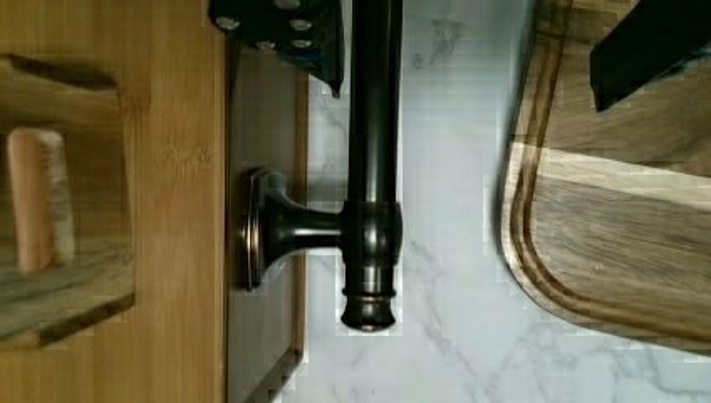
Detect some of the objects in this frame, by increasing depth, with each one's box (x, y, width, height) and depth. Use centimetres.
wooden cutting board: [0, 55, 134, 293]; 15.6 cm
wooden cutting board: [0, 0, 226, 403]; 18.0 cm
dark bronze metal handle: [243, 0, 159, 331]; 21.6 cm
wooden cutting board: [501, 0, 210, 354]; 27.2 cm

